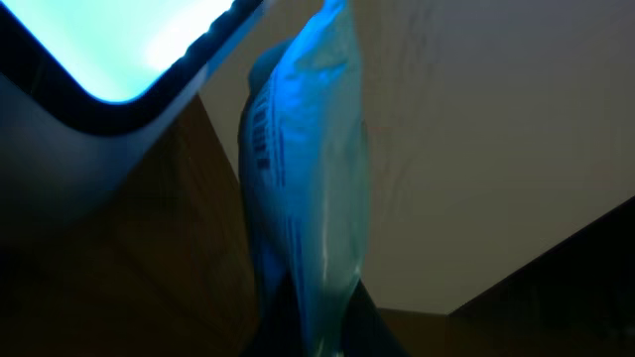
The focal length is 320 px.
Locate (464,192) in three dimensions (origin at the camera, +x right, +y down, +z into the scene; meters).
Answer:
(0.137, 0.014, 0.292)

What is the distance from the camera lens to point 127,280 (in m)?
0.173

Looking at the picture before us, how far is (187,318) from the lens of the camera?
9.54 inches

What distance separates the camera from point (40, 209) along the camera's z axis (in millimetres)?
121

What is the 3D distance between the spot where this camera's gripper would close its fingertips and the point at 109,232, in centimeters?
11.9

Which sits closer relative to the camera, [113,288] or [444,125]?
[113,288]

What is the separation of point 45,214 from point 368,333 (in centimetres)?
13.1

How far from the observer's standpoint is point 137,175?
0.576 feet

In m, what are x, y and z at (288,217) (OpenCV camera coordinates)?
(-0.006, 0.010, 0.077)

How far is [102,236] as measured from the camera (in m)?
0.153

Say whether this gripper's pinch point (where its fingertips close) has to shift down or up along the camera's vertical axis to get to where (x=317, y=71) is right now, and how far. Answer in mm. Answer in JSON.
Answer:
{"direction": "up", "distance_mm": 60}

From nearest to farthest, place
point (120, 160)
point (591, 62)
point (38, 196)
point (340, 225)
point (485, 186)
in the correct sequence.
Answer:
1. point (340, 225)
2. point (38, 196)
3. point (120, 160)
4. point (591, 62)
5. point (485, 186)

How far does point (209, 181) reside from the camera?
26.7 cm

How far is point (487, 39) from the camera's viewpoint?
0.583 feet

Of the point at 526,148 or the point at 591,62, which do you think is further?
the point at 526,148

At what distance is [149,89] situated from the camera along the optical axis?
0.179 metres

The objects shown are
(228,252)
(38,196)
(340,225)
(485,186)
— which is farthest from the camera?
(228,252)

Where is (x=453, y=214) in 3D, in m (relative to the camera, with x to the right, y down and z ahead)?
(0.141, 0.038, 0.325)

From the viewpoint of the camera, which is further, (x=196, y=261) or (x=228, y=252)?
(x=228, y=252)

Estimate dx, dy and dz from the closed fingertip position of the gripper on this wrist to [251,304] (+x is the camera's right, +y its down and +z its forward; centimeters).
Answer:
(-8.1, 13.0, 32.0)

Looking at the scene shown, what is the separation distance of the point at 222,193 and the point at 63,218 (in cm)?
16.5

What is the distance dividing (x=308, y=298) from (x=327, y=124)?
1.59 inches

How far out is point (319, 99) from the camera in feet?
0.251

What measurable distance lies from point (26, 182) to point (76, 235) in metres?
0.033

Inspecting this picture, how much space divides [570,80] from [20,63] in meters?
0.276

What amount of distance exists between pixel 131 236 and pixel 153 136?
0.058 metres

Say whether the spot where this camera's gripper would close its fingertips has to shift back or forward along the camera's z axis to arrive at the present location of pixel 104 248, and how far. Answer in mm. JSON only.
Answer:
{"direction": "forward", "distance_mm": 60}
